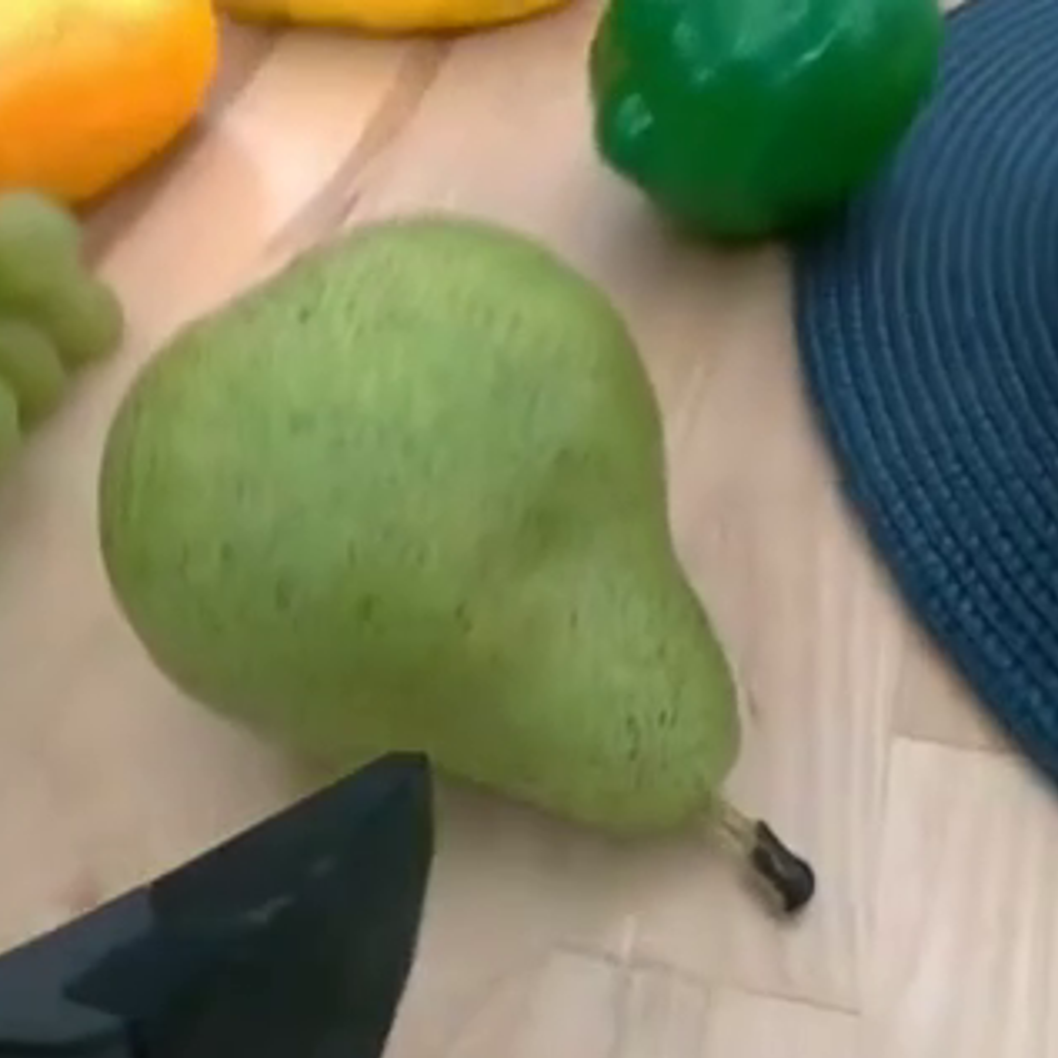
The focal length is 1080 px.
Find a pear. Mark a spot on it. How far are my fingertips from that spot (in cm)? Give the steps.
Where the fingertips would meet: pixel (766, 790), depth ≈ 10.9 cm
Pear: pixel (402, 585), depth ≈ 12.6 cm
Ahead = object depth - fingertip depth = 12.6 - 10.9 = 1.7 cm
Right of the fingertips ≈ -4.1 cm
Down from the fingertips ≈ -2.1 cm
Distance = sqrt(ahead^2 + right^2 + down^2) = sqrt(1.7^2 + (-4.1)^2 + (-2.1)^2) = 4.9 cm
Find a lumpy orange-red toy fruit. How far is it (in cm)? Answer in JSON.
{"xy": [45, 88], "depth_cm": 22.4}
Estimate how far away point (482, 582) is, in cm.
13.0
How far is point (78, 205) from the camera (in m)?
0.257
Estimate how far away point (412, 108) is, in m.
0.287
